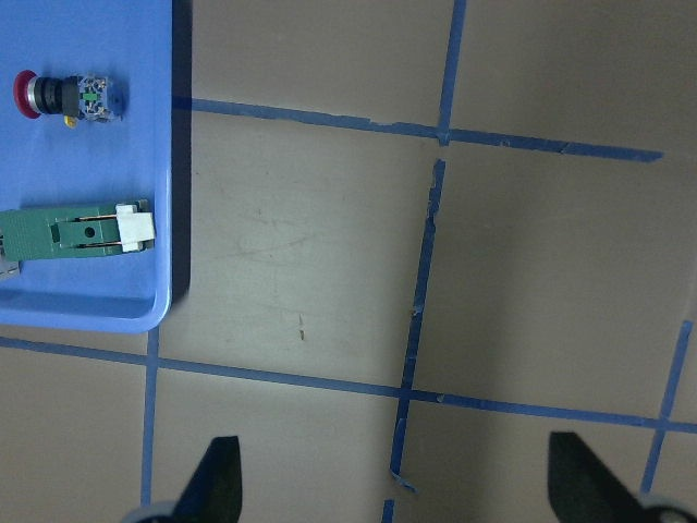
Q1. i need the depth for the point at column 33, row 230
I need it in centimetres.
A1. 42.7 centimetres.

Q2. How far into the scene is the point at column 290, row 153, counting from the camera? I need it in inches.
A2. 17.2 inches.

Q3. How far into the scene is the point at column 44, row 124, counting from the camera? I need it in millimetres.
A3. 442 millimetres.

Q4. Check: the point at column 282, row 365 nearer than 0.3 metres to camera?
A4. No.

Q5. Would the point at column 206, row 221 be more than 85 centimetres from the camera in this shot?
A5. No.

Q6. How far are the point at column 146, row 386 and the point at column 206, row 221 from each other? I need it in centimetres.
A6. 17.2 centimetres.

